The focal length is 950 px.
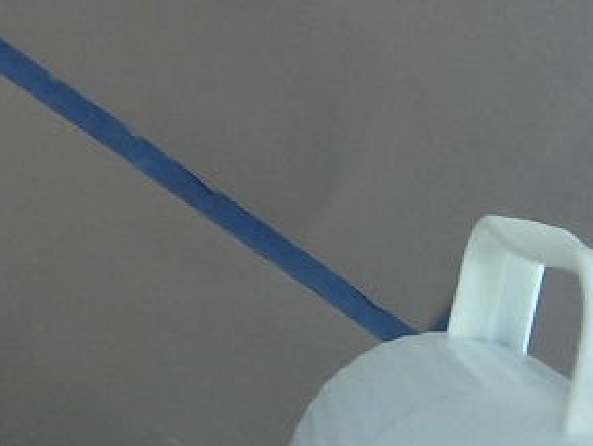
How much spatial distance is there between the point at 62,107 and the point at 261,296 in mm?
95

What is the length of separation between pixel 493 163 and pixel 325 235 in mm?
69

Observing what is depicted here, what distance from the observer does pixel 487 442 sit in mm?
156

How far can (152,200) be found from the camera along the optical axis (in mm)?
327

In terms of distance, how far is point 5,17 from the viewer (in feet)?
1.032

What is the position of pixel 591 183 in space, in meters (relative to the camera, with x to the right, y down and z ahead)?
(0.111, -0.015, 0.364)

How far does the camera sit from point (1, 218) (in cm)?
31.5

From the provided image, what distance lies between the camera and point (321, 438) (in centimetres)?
18.8

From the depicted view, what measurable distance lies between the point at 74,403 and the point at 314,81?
0.456 ft

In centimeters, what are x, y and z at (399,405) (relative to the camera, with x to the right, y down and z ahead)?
(1.9, 3.4, 18.0)

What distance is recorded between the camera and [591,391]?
0.158m

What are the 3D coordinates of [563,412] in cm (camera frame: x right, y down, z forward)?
(4.5, 3.2, 16.5)

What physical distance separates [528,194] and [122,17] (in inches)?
6.35

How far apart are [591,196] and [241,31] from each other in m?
0.145

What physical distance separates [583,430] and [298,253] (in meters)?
0.188

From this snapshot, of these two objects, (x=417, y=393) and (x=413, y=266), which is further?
(x=413, y=266)

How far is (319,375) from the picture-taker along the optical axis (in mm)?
341

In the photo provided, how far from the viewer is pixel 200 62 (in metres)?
0.330

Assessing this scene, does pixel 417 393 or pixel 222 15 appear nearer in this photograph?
pixel 417 393

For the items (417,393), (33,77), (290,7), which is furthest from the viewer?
(290,7)

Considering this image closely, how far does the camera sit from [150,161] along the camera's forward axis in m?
0.326

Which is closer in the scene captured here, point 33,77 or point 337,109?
point 33,77

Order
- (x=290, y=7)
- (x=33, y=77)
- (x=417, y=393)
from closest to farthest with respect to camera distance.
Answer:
1. (x=417, y=393)
2. (x=33, y=77)
3. (x=290, y=7)
